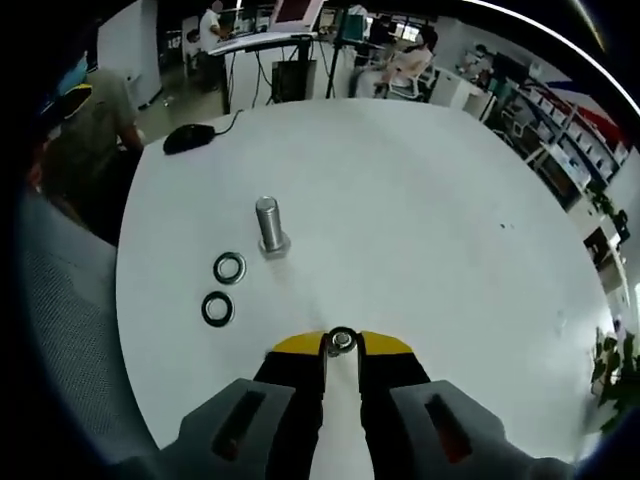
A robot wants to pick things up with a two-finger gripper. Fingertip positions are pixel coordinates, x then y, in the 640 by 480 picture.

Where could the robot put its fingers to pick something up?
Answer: [[247, 224], [296, 224]]

